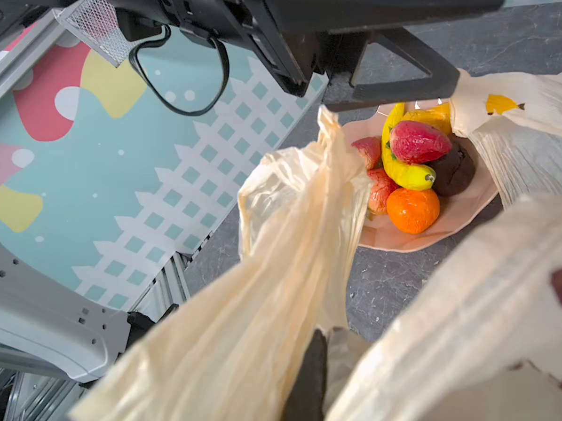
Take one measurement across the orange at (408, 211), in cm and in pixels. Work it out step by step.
True size: about 5.9 cm
Opposite edges: (386, 211), (439, 212)
Size in the image = sqrt((439 - 386)^2 + (212 - 211)^2) = 53 px
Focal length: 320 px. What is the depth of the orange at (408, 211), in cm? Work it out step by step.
Depth = focal length * true size / size in the image = 320 * 5.9 / 53 = 35.6 cm
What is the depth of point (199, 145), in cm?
69.6
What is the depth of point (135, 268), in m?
0.689
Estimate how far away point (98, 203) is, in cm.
61.8
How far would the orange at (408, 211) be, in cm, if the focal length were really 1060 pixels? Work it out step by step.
Depth = focal length * true size / size in the image = 1060 * 5.9 / 53 = 118.0 cm
